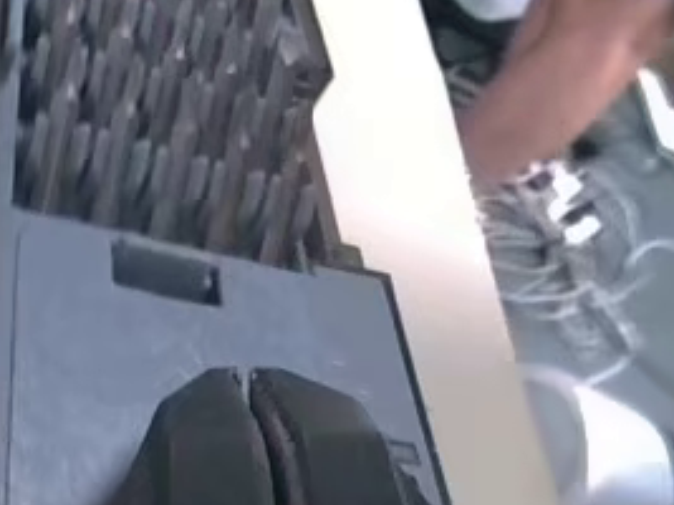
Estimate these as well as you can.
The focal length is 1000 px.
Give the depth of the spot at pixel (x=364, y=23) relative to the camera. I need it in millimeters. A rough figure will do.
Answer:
about 231 mm
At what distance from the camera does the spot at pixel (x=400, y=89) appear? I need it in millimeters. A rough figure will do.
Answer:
about 219 mm
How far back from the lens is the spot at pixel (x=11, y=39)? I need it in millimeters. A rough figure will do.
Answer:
about 136 mm
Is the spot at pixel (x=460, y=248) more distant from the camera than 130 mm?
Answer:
yes
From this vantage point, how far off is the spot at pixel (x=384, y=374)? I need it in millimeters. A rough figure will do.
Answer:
about 129 mm
